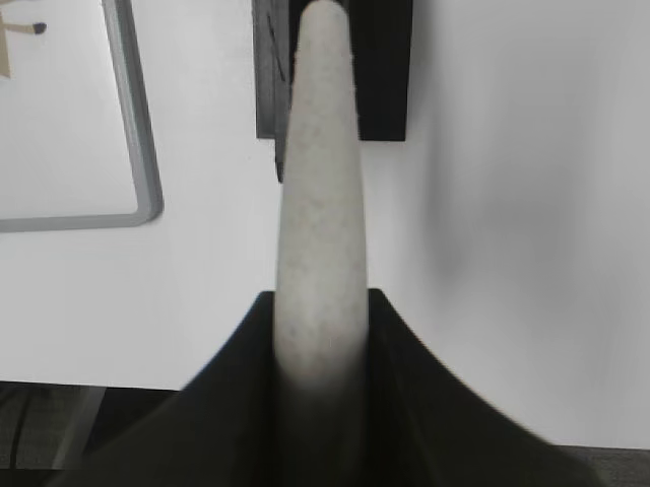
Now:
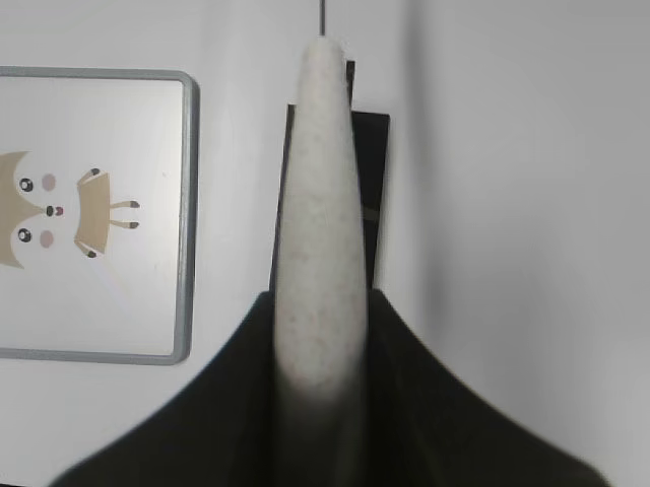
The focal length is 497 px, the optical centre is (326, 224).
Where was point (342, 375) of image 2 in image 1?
moved
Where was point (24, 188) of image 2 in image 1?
out of view
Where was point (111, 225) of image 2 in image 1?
[8, 33]
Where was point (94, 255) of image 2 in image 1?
out of view
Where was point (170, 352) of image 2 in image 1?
[134, 209]
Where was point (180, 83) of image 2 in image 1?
out of view
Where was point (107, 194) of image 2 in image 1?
out of view
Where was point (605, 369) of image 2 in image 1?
out of view
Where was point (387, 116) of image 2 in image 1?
out of view
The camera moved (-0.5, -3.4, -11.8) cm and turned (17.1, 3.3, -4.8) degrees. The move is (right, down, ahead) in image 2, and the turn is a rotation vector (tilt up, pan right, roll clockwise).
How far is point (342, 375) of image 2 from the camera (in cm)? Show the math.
Match in image 1: it moved, so can't triangulate
Depth ≈ 8.4 cm
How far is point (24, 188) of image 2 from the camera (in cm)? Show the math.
Match in image 1: out of view, so can't triangulate
Depth ≈ 37.8 cm
